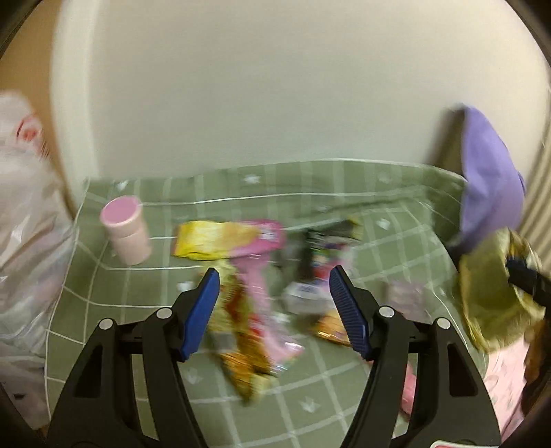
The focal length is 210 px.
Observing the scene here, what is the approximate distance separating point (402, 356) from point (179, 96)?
0.280 meters

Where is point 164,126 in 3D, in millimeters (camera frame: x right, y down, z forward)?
(-132, -114, 215)

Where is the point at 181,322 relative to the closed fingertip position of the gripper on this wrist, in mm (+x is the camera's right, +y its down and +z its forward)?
(-35, 5, -60)

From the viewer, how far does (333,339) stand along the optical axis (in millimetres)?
181

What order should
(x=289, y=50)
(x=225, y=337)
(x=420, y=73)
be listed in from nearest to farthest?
(x=225, y=337)
(x=289, y=50)
(x=420, y=73)

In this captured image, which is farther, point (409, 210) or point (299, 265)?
point (409, 210)

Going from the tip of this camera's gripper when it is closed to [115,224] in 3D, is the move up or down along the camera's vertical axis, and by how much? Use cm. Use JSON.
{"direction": "up", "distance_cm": 3.1}

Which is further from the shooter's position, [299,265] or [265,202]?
[265,202]

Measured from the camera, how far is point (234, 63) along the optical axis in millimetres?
185

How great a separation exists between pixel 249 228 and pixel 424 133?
1.165 ft

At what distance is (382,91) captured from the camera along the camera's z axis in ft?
0.768

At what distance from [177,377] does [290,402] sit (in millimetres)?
158

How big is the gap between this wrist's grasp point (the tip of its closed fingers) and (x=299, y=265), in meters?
0.135

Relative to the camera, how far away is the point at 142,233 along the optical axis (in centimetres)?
20.8

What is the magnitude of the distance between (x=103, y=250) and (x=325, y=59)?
356 mm

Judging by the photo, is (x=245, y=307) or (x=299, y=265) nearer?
(x=245, y=307)

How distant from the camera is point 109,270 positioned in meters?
0.194

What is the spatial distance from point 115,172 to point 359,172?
347mm

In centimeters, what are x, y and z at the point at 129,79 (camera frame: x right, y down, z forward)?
(-16.4, -16.2, 16.0)

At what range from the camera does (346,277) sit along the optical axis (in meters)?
0.101

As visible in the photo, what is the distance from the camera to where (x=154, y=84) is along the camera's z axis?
17.6cm

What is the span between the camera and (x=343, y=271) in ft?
0.350

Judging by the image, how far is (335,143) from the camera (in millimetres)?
282

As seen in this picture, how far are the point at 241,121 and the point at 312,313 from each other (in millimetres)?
236

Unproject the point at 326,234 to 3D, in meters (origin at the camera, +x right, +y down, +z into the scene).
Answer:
(0.070, 0.017, 0.266)

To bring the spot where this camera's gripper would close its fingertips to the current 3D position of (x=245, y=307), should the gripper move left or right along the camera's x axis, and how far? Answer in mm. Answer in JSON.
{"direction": "left", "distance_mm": 24}

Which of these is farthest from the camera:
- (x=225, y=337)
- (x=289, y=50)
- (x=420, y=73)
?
(x=420, y=73)
